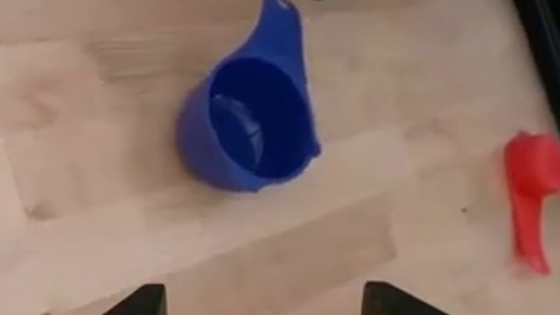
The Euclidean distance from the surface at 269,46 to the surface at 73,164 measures 13.2 cm.
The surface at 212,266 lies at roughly 34.1 cm from the camera.
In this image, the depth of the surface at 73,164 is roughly 30.6 cm.
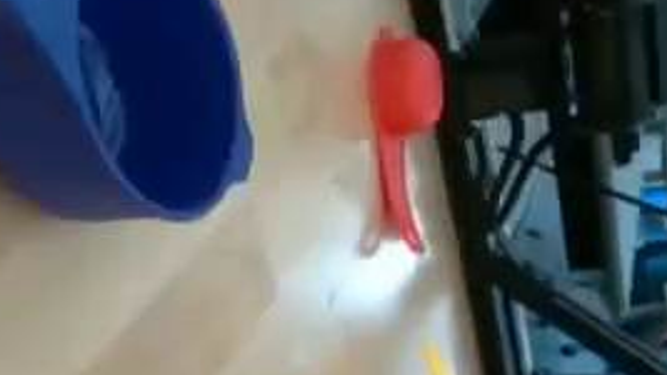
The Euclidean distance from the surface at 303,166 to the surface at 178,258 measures 12.1 cm.
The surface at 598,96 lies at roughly 57.6 cm from the camera.
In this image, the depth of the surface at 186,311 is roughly 29.1 cm.
